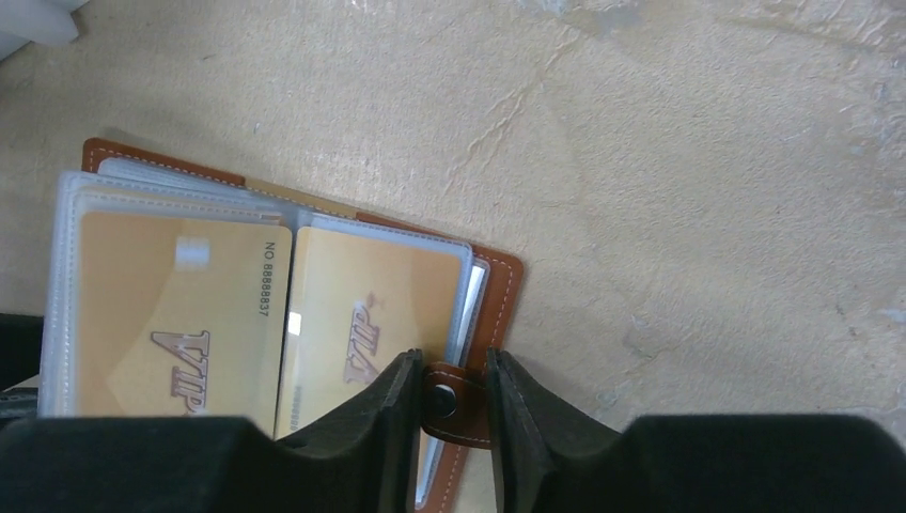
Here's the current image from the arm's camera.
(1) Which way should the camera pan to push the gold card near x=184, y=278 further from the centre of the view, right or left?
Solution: right
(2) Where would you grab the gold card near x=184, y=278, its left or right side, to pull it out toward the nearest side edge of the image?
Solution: left
